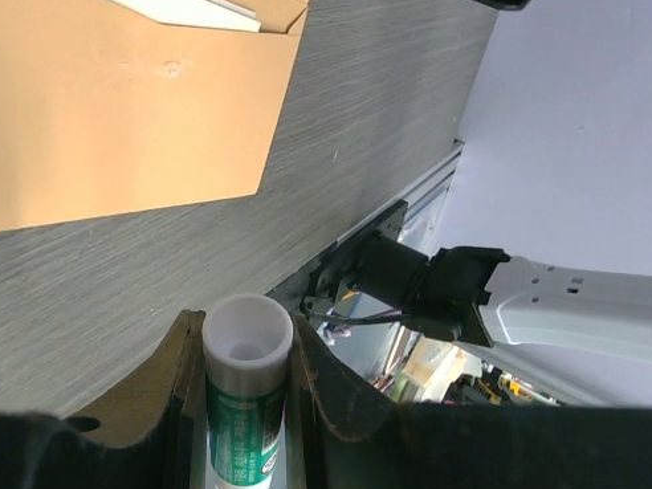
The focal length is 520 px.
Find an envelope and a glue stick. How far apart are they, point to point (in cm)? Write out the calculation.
Envelope: at (7, 100), depth ≈ 16.8 cm
Glue stick: at (248, 330), depth ≈ 11.5 cm
Difference in the image plane ≈ 10.4 cm
Depth difference = 16.8 - 11.5 = 5.3 cm
Straight-line distance = √(difference in the image plane² + depth difference²) = √(10.4² + 5.3²) = 11.7 cm
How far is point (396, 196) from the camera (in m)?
0.58
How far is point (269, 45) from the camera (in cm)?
26.9
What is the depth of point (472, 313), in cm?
44.2
